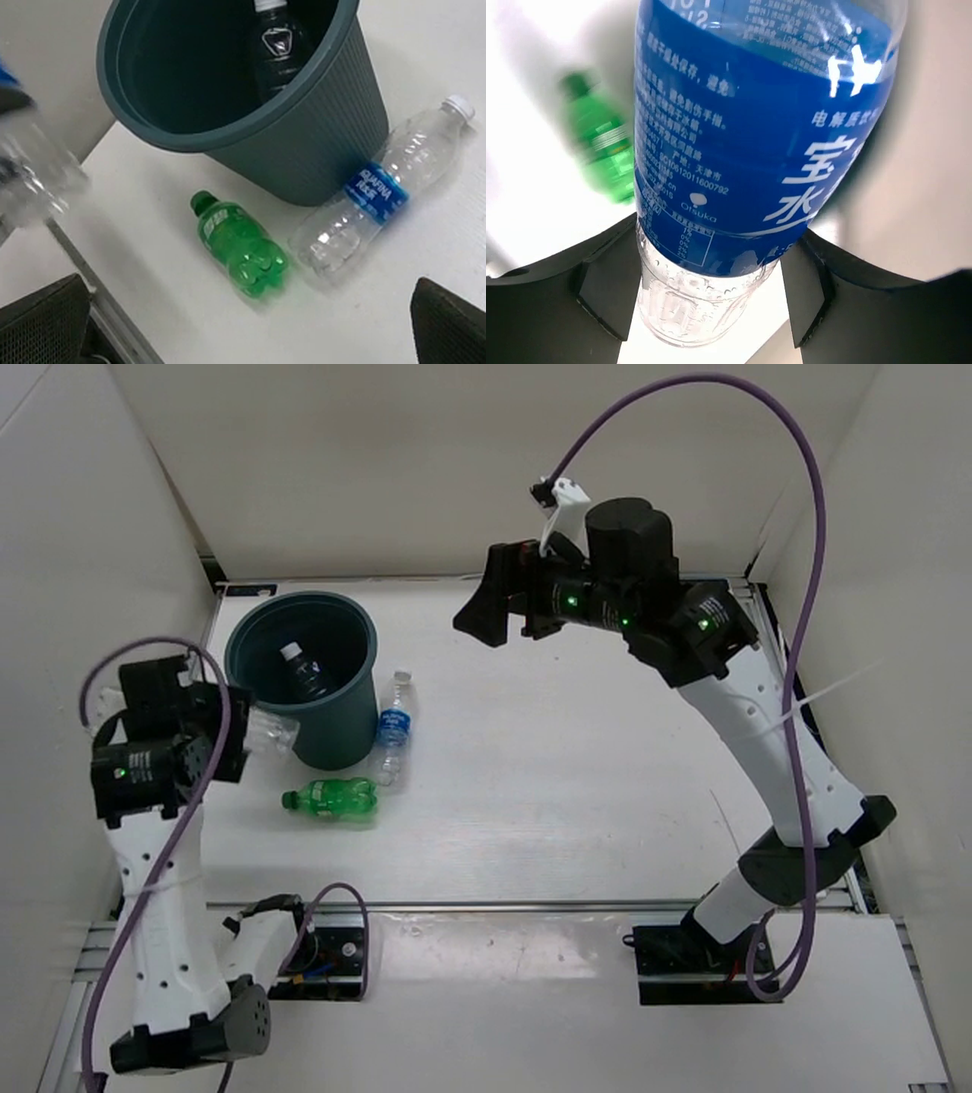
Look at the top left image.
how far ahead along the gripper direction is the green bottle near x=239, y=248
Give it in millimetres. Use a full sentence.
In the gripper's forward direction, the gap from the tips to the green bottle near x=239, y=248 measures 261 millimetres.
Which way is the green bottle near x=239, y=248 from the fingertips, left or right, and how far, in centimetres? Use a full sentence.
Laterally, the green bottle near x=239, y=248 lies away from the gripper tips by 3 centimetres to the left.
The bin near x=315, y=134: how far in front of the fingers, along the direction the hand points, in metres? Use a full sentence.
The remaining forward travel before the fingers are even with the bin near x=315, y=134 is 0.26 metres.
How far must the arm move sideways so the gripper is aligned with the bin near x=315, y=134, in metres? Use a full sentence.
Relative to the jaws, the side-to-side position of the bin near x=315, y=134 is 0.04 metres to the right.
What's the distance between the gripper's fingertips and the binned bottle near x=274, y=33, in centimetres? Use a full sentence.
Distance from the claw tips to the binned bottle near x=274, y=33 is estimated at 42 centimetres.
